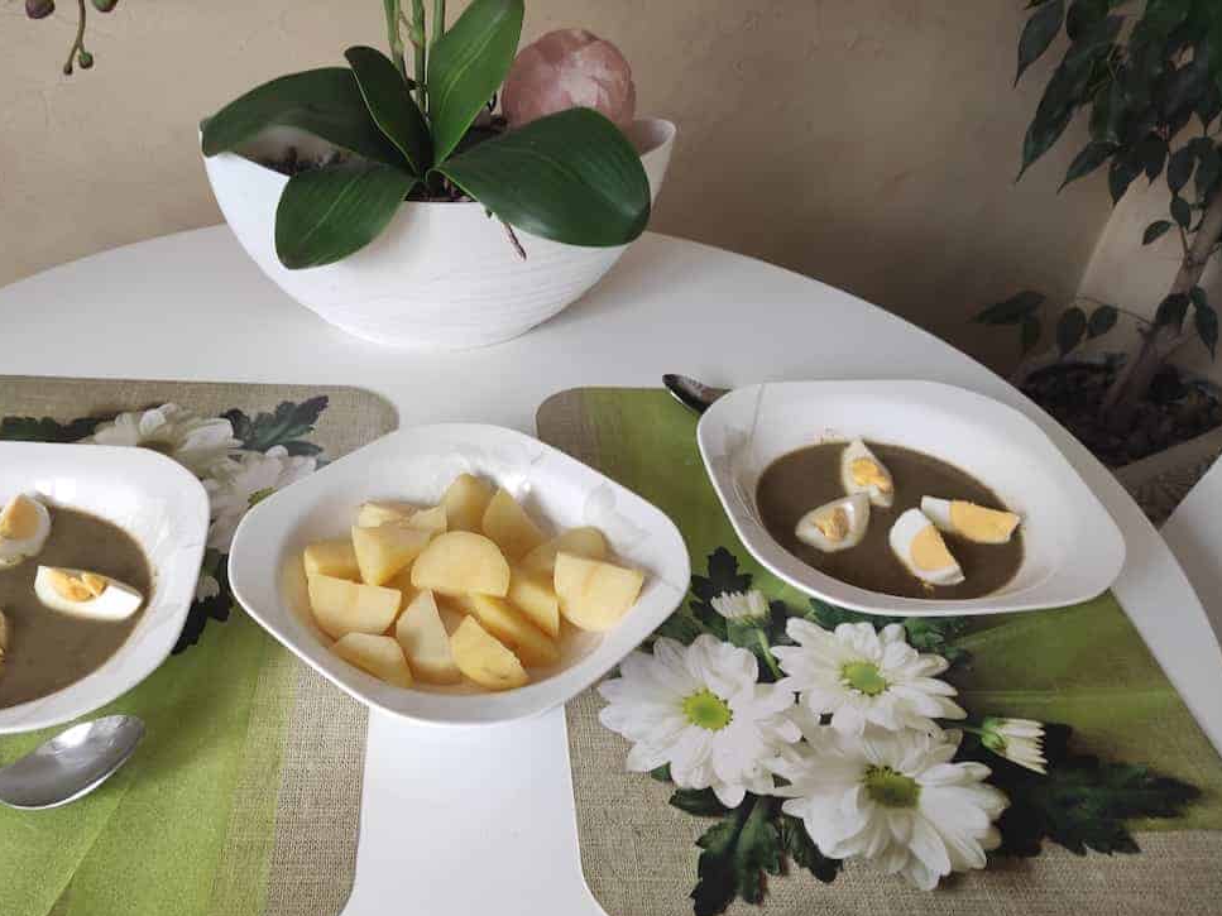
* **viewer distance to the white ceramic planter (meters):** 0.777
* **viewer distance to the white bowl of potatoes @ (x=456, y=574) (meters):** 0.617
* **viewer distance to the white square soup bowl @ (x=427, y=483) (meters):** 0.703
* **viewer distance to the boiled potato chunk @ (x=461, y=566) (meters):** 0.616
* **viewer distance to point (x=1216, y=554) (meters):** 0.734
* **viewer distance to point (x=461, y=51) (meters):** 0.755
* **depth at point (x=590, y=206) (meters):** 0.715
